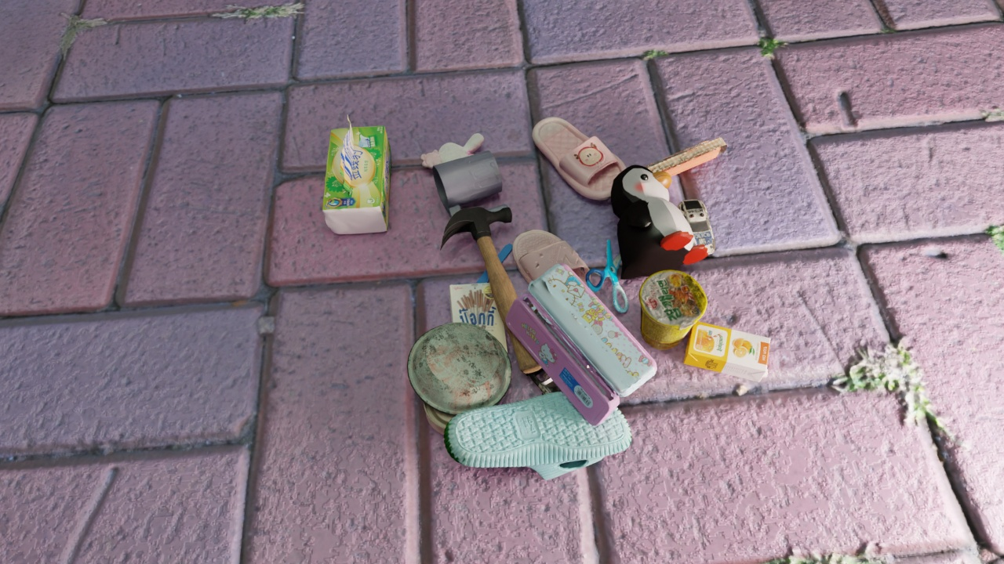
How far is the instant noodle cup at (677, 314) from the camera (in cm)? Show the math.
Opposite edges: (670, 269), (670, 348)
Physical size parallel to the image plane ≈ 12.1 cm
Size in the image = 348 - 269 = 79 px
Focal length ≈ 720 px
Distance = focal length × physical size / size in the image = 720 × 12.1 / 79 = 110.3 cm
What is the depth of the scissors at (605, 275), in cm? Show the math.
Opposite edges: (606, 241), (625, 312)
Physical size parallel to the image plane ≈ 12.2 cm
Size in the image = √((625 - 606)² + (312 - 241)²) = 73 px
Distance = focal length × physical size / size in the image = 720 × 12.2 / 73 = 120.3 cm
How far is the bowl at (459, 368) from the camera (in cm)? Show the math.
Opposite edges: (407, 368), (511, 368)
Physical size parallel to the image plane ≈ 15.3 cm
Size in the image = 511 - 407 = 104 px
Distance = focal length × physical size / size in the image = 720 × 15.3 / 104 = 105.9 cm
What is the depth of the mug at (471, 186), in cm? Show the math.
Opposite edges: (437, 192), (498, 166)
Physical size parallel to the image plane ≈ 11.7 cm
Size in the image = √((498 - 437)² + (192 - 166)²) = 66 px
Distance = focal length × physical size / size in the image = 720 × 11.7 / 66 = 127.6 cm
